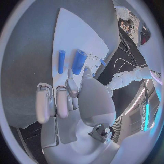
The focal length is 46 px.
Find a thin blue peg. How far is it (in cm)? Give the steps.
Pixel: (61, 61)
Edge pixels: (60, 73), (62, 50)
Apparent size = √((62 − 60)² + (73 − 50)²) = 23 px
Physical size ≈ 5.0 cm
Distance = focal length × physical size ÷ apparent size = 46 × 5.0 ÷ 23 = 10.0 cm
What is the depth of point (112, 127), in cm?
84.7
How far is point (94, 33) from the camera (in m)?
0.118
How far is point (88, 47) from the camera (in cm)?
14.4
